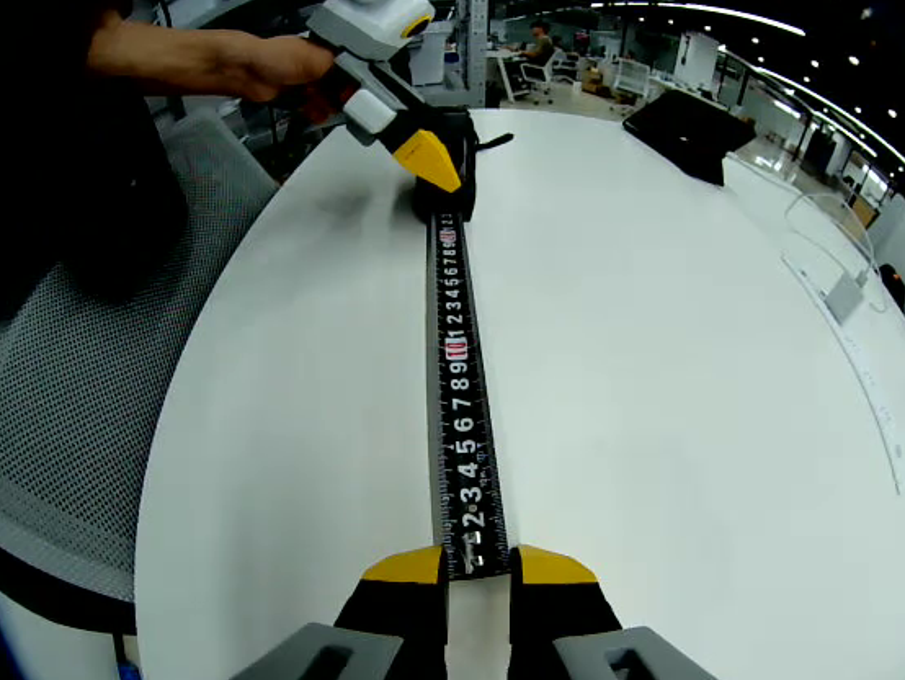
A grasp on the tape measure at column 468, row 471 requires a jaw opening of about two centimetres.
